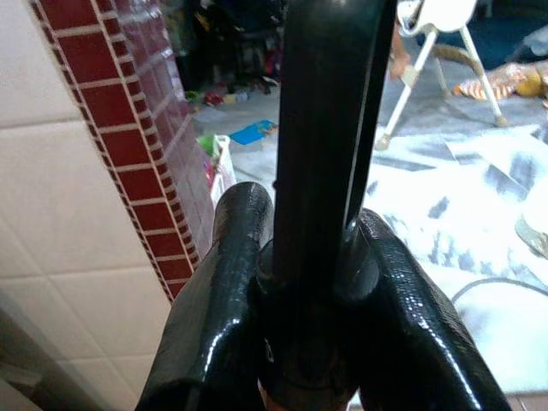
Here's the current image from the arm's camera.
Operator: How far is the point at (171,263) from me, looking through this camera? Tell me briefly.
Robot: Roughly 512 millimeters.
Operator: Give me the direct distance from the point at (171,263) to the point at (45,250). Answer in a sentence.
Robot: The distance is about 187 millimeters.
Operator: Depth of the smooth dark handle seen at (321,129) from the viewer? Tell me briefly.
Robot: Approximately 56 millimeters.
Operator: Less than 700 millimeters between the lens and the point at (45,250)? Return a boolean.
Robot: true
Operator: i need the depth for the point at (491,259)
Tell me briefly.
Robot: About 1062 millimeters from the camera.
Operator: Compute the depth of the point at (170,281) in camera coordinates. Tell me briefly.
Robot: About 534 millimeters from the camera.
